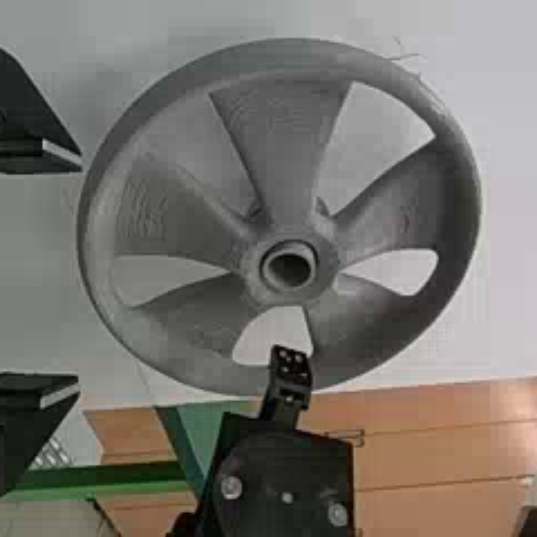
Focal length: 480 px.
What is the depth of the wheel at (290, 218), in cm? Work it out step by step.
Physical span: about 26.4 cm
Edges: (79, 218), (479, 218)
Apparent span = 479 - 79 = 400 px
Depth = focal length * physical span / apparent span = 480 * 26.4 / 400 = 31.7 cm
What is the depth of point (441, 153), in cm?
32.4
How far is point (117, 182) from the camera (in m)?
0.292
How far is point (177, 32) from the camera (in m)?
0.346
